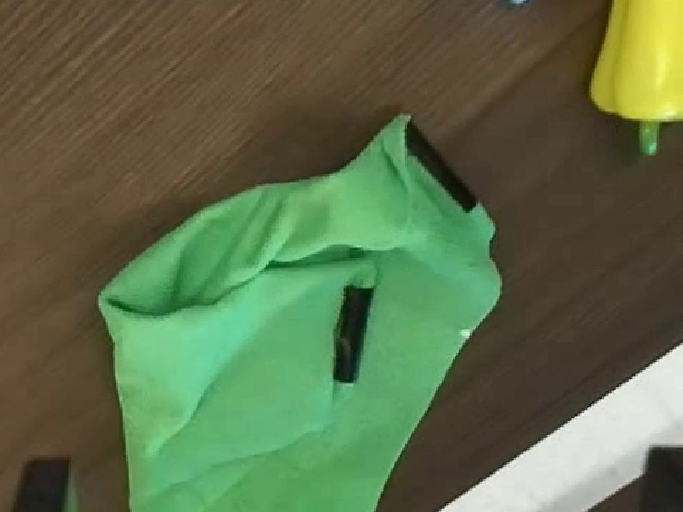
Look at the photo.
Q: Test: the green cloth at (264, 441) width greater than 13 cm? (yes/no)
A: Yes.
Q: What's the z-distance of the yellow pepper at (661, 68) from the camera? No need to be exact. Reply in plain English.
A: The estimated depth of the yellow pepper at (661, 68) from the camera is 40 cm.
